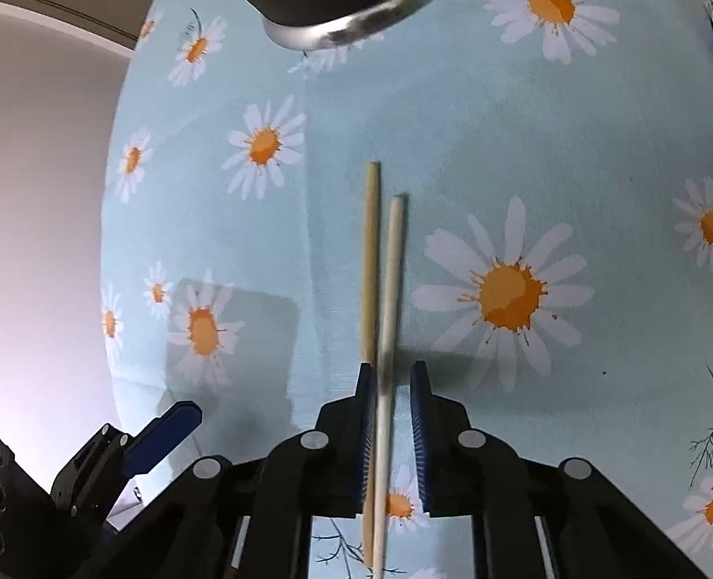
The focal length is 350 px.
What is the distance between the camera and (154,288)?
20.1 cm

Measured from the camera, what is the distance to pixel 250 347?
0.164 m

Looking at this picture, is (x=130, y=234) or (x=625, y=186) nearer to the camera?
(x=625, y=186)

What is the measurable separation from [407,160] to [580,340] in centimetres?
9.4

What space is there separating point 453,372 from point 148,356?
0.201m

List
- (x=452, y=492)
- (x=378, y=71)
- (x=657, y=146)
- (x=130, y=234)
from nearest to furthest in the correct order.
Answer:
(x=452, y=492) < (x=657, y=146) < (x=378, y=71) < (x=130, y=234)

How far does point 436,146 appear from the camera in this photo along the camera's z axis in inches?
4.84

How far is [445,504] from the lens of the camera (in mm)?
63

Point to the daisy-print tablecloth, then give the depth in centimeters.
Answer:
(505, 139), 11.1 centimeters

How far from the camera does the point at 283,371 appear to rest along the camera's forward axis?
0.155 m

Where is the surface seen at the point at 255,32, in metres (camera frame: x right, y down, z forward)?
(-0.067, -0.159, 0.166)

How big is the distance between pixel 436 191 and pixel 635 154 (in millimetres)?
81

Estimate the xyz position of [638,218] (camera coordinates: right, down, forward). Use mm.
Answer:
(99, -26, 91)

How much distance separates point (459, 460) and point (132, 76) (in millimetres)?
389

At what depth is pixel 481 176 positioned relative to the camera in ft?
0.381

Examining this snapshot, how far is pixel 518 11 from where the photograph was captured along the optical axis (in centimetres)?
10.3

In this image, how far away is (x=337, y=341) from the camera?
0.143 m

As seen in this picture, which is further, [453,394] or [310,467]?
[453,394]
